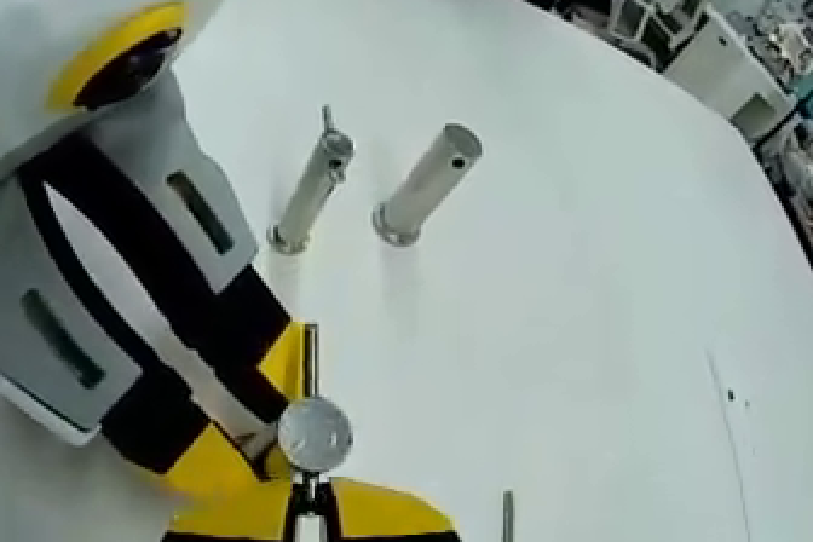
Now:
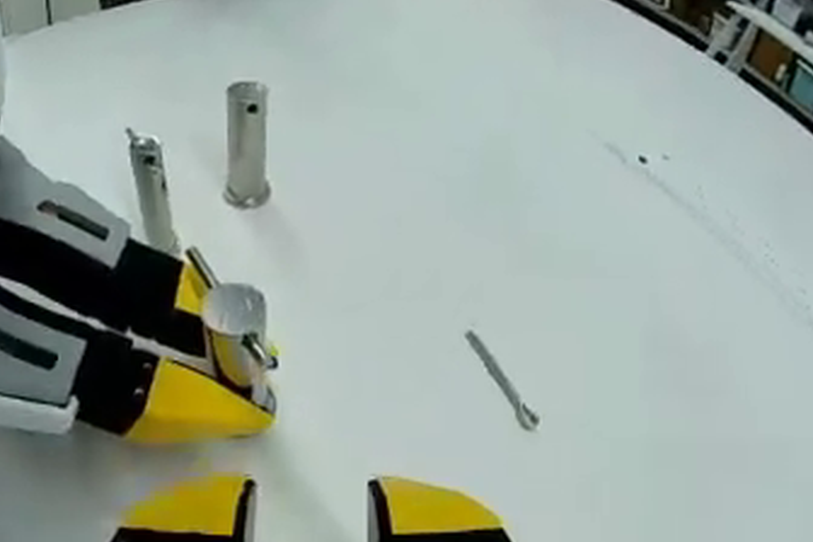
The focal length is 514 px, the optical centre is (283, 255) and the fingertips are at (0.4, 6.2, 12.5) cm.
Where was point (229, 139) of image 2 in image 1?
[415, 170]
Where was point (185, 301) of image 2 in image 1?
[271, 367]
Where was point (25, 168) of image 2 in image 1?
[178, 121]
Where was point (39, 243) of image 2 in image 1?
[150, 220]
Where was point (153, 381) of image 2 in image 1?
[191, 445]
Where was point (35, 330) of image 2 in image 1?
[92, 332]
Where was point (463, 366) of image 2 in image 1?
[487, 517]
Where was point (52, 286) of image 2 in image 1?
[142, 269]
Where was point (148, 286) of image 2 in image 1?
[243, 325]
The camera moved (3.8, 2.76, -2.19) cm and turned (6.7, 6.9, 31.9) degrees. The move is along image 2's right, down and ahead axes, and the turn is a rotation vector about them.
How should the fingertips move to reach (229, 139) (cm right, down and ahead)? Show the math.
Same point in image 1: (415, 170)
Lens distortion: small
Without the rotation = (415, 170) rotated by (-6.7, -6.9, -31.9) degrees = (306, 191)
Parallax in x = 306 - 229 = 77 px
Pixels from centre = 306 - 283 = 23 px
Depth = (focal length * move right - pixels from centre * move ahead) / parallax = (514 * 3.8 - 23 * (-2.19)) / 77 = (1953.2 - (-50.37)) / 77 = 2003.57 / 77 = 26.0 cm
Right of the camera = (x - centre x) * depth / focal length = (229 - 283) * 26.0 / 514 = -2.7 cm
Down from the camera = (y - centre y) * depth / focal length = (139 - 255) * 26.0 / 514 = -5.9 cm
From the fingertips = (right, down, depth) - fingertips = (-2.7, -5.9, 26.0) - (0.4, 6.2, 12.5) = (-3.1, -12.1, 13.5) cm
Is that point where the fingertips would close? no
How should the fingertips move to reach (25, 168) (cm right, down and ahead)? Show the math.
Same point in image 1: (178, 121)
Lens distortion: too large to triangulate
Depth: about 16.0 cm
Right of the camera: about -8.9 cm
Down from the camera: about -3.0 cm
From the fingertips = (right, down, depth) - fingertips = (-8.9, -3.0, 16.0) - (0.4, 6.2, 12.5) = (-9.3, -9.2, 3.5) cm
Is that point where the fingertips would close? no
